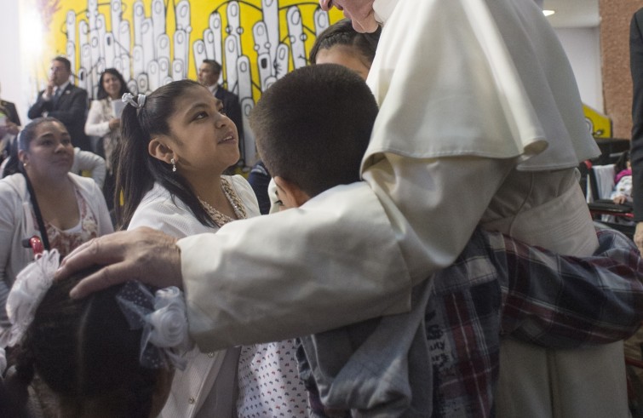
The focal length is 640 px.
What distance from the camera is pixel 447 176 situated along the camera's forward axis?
1032mm

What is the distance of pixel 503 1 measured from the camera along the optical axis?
1231mm

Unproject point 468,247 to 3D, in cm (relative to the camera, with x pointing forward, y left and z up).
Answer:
(113, -26, -7)

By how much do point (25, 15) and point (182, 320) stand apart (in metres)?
11.8

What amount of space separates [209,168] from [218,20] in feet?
21.0

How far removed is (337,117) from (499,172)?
0.29 meters

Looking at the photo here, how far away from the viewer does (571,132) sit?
51.3 inches

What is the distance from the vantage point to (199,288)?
1.03 meters

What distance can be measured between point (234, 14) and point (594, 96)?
1302 cm

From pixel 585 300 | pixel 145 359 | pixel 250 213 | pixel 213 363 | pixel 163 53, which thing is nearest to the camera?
pixel 145 359

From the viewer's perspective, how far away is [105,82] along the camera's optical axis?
339 inches

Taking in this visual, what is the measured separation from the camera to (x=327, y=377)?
1027mm

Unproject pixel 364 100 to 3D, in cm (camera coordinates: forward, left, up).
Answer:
(112, -8, 19)

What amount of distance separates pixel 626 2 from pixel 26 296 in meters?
9.52

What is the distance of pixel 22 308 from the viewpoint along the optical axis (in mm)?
1004

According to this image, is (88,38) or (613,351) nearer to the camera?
(613,351)

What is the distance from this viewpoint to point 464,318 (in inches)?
42.9

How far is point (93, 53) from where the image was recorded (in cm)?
980

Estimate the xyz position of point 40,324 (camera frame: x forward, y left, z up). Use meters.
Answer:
(1.01, 0.44, -0.18)

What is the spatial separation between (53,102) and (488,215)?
846cm

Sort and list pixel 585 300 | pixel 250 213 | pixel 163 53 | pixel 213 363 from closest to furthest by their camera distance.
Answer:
pixel 585 300, pixel 213 363, pixel 250 213, pixel 163 53

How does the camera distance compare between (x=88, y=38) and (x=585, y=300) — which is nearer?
(x=585, y=300)

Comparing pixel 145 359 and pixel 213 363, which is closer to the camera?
pixel 145 359
